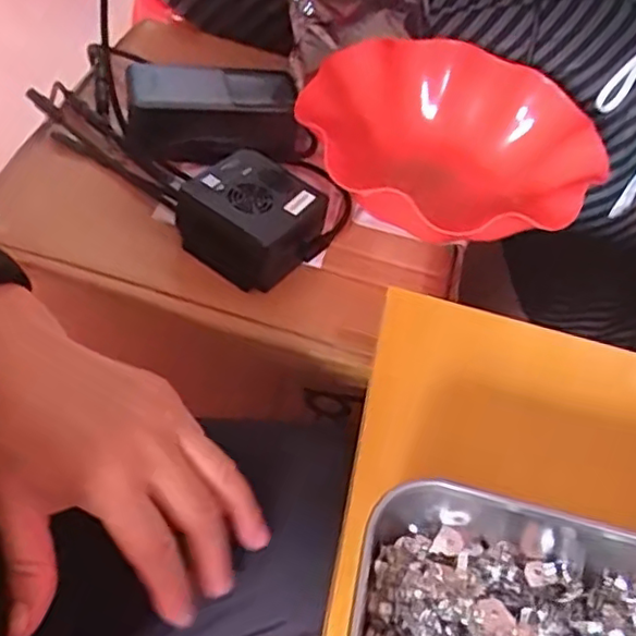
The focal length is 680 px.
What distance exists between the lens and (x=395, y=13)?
58.5 centimetres

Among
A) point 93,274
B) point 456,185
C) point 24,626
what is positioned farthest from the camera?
point 456,185

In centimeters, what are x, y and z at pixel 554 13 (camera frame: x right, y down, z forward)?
(20.5, -26.4, 58.5)

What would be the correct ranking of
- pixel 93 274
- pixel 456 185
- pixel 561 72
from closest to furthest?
1. pixel 93 274
2. pixel 456 185
3. pixel 561 72

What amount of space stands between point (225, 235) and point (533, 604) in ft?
0.928

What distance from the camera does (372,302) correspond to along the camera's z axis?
47.4 centimetres

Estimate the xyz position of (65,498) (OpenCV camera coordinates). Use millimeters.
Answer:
(-106, 75, 283)

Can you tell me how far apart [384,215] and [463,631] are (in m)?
0.319

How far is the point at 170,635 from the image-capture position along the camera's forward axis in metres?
0.353

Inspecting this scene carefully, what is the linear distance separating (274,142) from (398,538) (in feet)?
1.010

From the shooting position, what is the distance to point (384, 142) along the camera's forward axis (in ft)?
1.934

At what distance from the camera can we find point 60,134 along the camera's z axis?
20.61 inches

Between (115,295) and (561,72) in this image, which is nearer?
(115,295)

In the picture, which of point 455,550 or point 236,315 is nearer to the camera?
point 455,550

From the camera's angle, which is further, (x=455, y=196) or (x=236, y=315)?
(x=455, y=196)

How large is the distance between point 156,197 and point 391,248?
0.180 metres

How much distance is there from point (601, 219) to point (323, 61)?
0.352 meters

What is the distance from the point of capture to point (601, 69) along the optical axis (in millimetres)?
611

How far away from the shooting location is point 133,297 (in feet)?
1.469

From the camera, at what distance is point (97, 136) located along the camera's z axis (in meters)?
0.527

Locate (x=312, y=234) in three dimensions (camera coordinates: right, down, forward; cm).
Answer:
(-0.4, -5.8, 46.9)

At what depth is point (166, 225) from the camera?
49.2 centimetres
